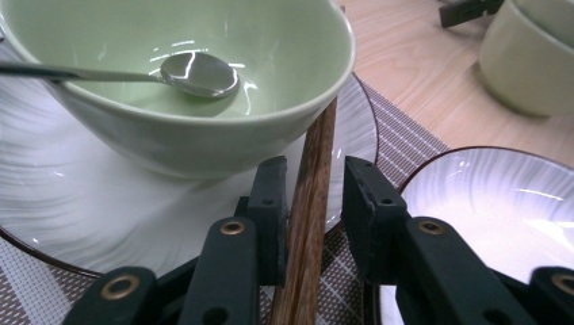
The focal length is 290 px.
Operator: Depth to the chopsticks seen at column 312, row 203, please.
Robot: 0.091 m
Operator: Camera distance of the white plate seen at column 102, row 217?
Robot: 0.128 m
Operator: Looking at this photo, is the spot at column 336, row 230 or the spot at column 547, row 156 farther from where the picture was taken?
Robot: the spot at column 547, row 156
